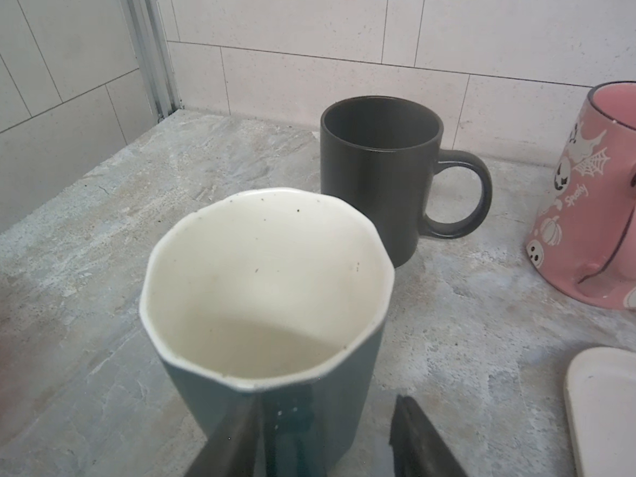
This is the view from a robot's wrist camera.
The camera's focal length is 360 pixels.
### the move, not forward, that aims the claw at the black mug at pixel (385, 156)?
You'd go 1.4 in to the right and 0.5 in up.

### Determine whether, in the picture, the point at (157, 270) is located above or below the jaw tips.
In the picture, the point at (157, 270) is above the jaw tips.

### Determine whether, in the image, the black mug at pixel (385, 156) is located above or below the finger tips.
In the image, the black mug at pixel (385, 156) is above the finger tips.

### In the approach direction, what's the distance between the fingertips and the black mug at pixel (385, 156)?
5.4 in along the approach axis.

